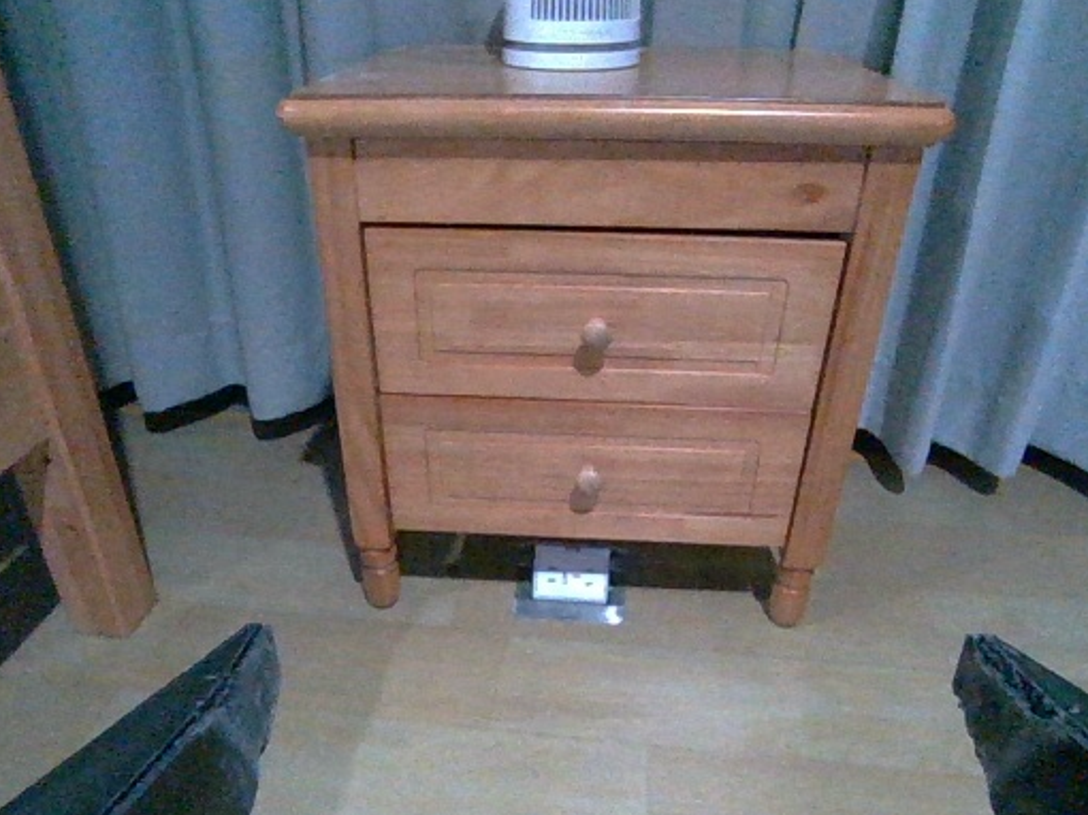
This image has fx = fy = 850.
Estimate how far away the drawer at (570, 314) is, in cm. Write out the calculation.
True span ~ 35.3 cm
Opposite edges: (371, 306), (829, 326)
Span in the image = sqrt((829 - 371)**2 + (326 - 306)**2) = 458 px
Distance = focal length * true span / span in the image = 850 * 35.3 / 458 = 65.5 cm
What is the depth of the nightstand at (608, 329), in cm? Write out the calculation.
True span ~ 41.9 cm
Opposite edges: (330, 317), (873, 342)
Span in the image = sqrt((873 - 330)**2 + (342 - 317)**2) = 544 px
Distance = focal length * true span / span in the image = 850 * 41.9 / 544 = 65.5 cm
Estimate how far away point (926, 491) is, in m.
1.064
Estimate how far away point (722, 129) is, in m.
0.563
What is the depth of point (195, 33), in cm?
85.0
